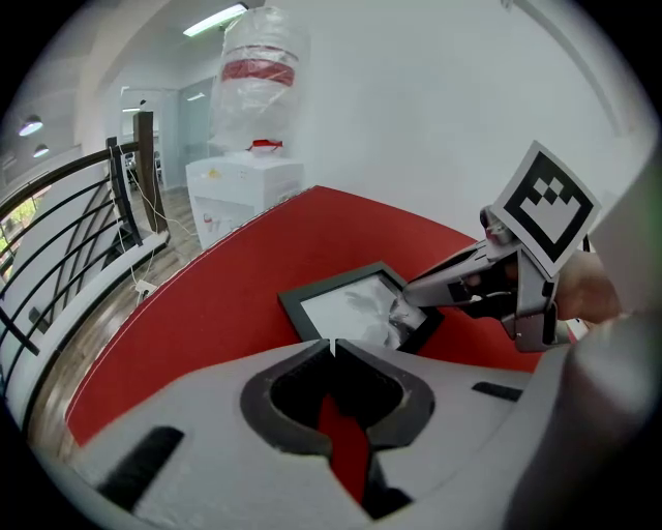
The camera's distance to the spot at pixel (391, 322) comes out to 14.6 centimeters.
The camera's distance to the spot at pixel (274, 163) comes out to 37.5 centimeters.
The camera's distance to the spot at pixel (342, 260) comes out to 23.1 centimeters.
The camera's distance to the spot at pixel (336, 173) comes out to 57.1 centimeters.
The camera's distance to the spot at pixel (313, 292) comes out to 15.6 centimeters.
